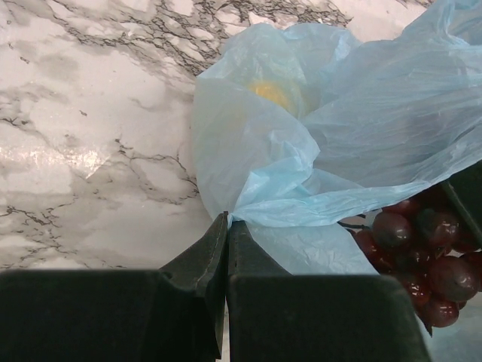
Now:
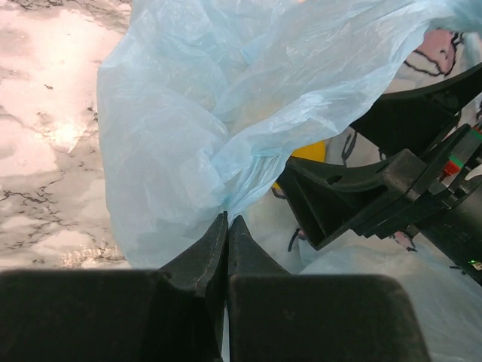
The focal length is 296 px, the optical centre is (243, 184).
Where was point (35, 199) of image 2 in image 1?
[38, 220]
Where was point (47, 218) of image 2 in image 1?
[46, 242]
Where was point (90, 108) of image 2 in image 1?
[118, 140]
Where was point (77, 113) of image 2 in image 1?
[104, 142]
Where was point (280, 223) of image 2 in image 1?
hidden
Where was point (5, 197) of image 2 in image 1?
[7, 213]
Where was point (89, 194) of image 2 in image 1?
[96, 223]
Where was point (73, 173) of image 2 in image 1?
[85, 200]
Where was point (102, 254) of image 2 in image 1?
hidden
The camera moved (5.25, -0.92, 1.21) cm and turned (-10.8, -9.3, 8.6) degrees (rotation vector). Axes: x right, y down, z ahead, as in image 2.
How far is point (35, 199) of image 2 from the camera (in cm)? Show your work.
Match in image 1: (38, 220)
Lens distortion: small
With the camera's turn undone = (38, 220) rotated by (10.8, 9.3, -8.6) degrees = (107, 187)
Disparity in x = 107 - 35 = 72 px
Pixels from centre = 107 - 243 = -136 px
Depth = (focal length · move right - pixels from centre · move ahead) / disparity = (296 · 5.25 - (-136) · 1.21) / 72 = (1554 - (-164.56)) / 72 = 1718.56 / 72 = 23.9 cm
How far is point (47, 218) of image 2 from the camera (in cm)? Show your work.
Match in image 1: (46, 242)
Lens distortion: small
With the camera's turn undone = (46, 242) rotated by (10.8, 9.3, -8.6) degrees = (118, 205)
Disparity in x = 118 - 47 = 71 px
Pixels from centre = 118 - 243 = -125 px
Depth = (focal length · move right - pixels from centre · move ahead) / disparity = (296 · 5.25 - (-125) · 1.21) / 71 = (1554 - (-151.25)) / 71 = 1705.25 / 71 = 24.0 cm
